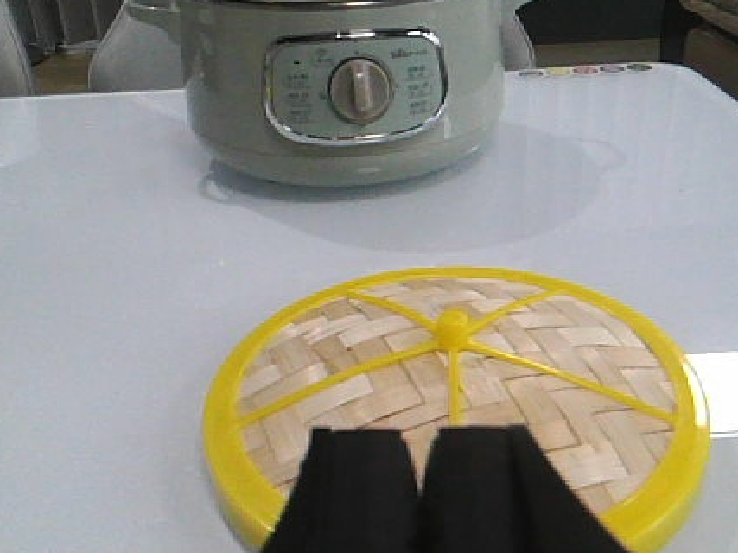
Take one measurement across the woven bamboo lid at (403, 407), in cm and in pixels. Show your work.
Real size ≈ 21.5 cm
Edge pixels: (208, 402), (705, 415)
Size in pixels = sqrt((705 - 208)^2 + (415 - 402)^2) = 497 px
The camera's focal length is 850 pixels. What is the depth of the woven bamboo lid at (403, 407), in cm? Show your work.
Depth = focal length * real size / size in pixels = 850 * 21.5 / 497 = 36.8 cm
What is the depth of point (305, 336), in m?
0.409
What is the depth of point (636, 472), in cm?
32.7
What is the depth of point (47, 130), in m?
0.758
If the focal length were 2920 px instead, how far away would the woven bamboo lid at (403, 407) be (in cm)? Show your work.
Depth = focal length * real size / size in pixels = 2920 * 21.5 / 497 = 126.3 cm
